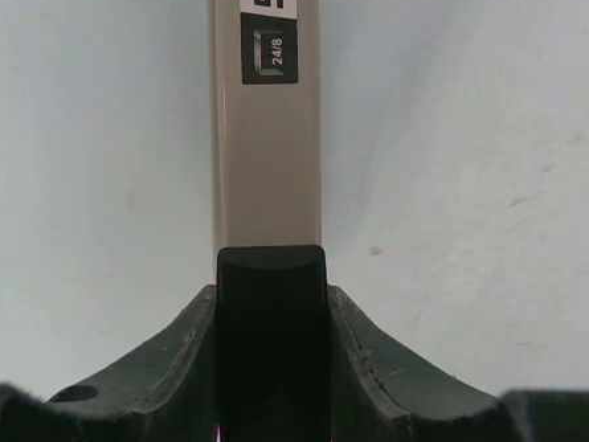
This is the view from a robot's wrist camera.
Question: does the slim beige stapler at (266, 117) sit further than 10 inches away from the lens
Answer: no

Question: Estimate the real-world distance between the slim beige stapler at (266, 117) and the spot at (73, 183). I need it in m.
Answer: 0.131

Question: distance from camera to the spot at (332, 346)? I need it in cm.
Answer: 12.4

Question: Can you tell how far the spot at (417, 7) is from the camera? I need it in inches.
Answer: 7.6

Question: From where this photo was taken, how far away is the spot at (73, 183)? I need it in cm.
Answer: 22.3

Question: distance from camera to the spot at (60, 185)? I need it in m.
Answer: 0.224

